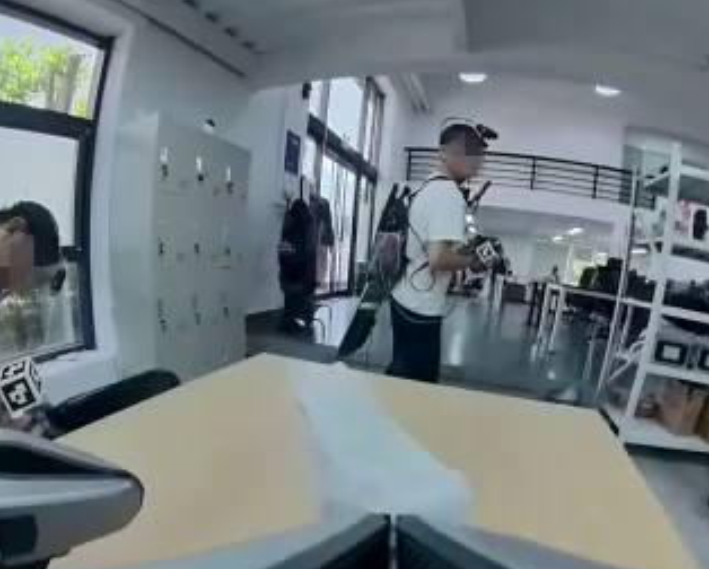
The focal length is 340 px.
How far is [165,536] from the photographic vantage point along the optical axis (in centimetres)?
31.0

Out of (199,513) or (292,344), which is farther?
(292,344)

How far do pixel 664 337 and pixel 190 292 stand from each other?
115.44 inches

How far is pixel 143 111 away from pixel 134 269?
42.09 inches

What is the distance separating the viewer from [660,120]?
167.29 inches

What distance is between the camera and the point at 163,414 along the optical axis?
60.0 cm

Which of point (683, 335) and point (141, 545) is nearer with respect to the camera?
point (141, 545)

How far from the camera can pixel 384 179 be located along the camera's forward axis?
6.001 m

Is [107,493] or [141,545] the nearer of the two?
[107,493]

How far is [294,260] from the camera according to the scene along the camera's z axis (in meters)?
3.074

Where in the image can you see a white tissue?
(378, 443)

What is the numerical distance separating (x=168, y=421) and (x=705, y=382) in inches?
101.59

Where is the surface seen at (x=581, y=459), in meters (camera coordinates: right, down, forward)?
(0.416, 0.312, 0.488)

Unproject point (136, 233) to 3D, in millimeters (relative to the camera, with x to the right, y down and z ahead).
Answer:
(-1233, -317, 1824)

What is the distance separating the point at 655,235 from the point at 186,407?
2444mm

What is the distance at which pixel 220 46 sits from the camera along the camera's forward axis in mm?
2408

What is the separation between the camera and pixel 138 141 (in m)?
1.788

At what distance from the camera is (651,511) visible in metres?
0.323
